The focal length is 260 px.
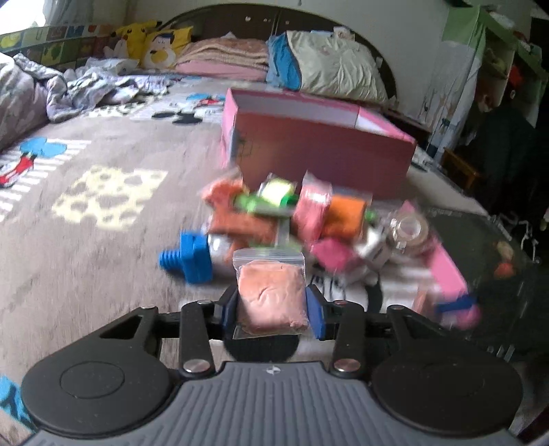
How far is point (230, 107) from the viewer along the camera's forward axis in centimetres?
33.7

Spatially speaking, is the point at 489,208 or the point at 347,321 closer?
the point at 347,321

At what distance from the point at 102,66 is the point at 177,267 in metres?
1.410

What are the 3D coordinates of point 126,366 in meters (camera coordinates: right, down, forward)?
(-0.038, 0.036, 0.052)

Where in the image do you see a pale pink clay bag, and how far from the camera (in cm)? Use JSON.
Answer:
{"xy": [271, 294], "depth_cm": 12.9}

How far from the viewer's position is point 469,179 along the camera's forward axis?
1.234 metres

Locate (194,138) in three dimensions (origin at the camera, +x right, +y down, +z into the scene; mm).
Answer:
(-152, -175, 462)

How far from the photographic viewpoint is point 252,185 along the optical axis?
0.332 meters

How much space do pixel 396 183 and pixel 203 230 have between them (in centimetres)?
30.8

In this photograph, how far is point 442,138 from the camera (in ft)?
4.928

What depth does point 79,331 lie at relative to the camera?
151 millimetres

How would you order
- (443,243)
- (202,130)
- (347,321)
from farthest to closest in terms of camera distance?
(202,130)
(443,243)
(347,321)

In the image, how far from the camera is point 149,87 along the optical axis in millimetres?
814

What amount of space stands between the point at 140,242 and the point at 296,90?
1157 mm

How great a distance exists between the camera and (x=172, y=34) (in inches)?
50.33

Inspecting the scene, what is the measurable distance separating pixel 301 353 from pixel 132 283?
0.155 metres

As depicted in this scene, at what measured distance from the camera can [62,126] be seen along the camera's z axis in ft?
1.532

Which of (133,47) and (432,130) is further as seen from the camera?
(432,130)
